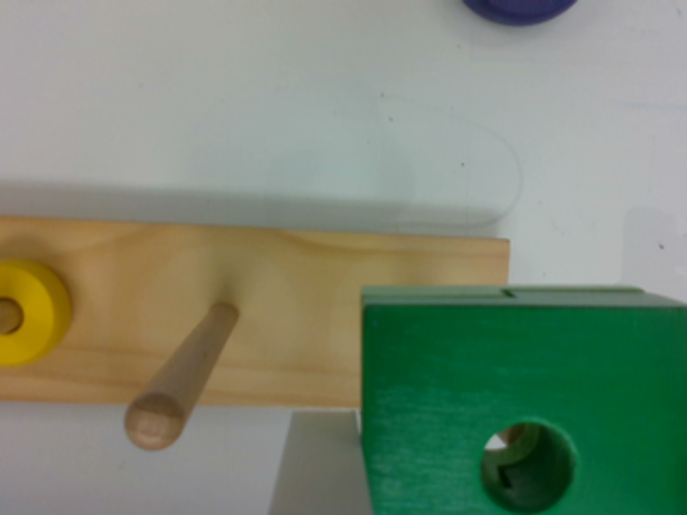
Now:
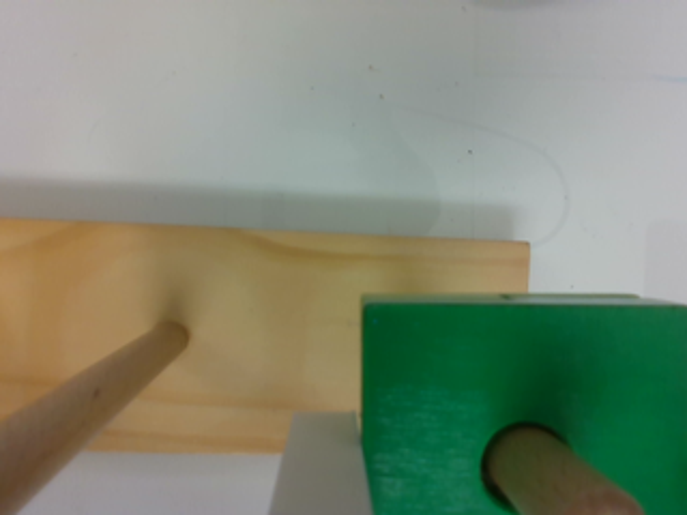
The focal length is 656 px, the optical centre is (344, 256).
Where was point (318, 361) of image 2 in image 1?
[341, 334]
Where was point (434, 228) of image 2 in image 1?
[433, 227]
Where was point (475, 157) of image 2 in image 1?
[467, 169]
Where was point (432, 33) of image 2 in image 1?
[433, 66]
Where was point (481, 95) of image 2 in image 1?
[473, 118]
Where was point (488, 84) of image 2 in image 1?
[478, 109]
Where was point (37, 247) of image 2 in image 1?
[118, 244]
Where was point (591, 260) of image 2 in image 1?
[560, 253]
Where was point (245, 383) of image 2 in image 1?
[283, 351]
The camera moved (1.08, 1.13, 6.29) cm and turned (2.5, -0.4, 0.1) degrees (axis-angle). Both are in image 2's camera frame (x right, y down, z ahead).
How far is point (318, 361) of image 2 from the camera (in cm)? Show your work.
Match in image 1: (341, 334)
Lens distortion: small
Corrected for the turn = (341, 334) rotated by (-2.5, 0.4, -0.1) degrees = (346, 363)
Disparity in x = 346 - 318 = 28 px
Pixels from centre = 346 - 344 = 2 px
Depth = (focal length × move right - pixels from centre × move ahead) / disparity = (656 × 1.08 - 2 × 6.29) / 28 = (708.48 - 12.58) / 28 = 695.9 / 28 = 24.9 cm
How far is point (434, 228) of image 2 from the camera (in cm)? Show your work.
Match in image 1: (433, 227)
Lens distortion: small
Corrected for the turn = (433, 227) rotated by (-2.5, 0.4, -0.1) degrees = (438, 255)
Disparity in y = 255 - 228 = 27 px
Pixels from centre = 255 - 256 = -1 px
Depth = (focal length × move down - pixels from centre × move ahead) / disparity = (656 × 1.13 - (-1) × 6.29) / 27 = (741.28 - (-6.29)) / 27 = 747.57 / 27 = 27.7 cm
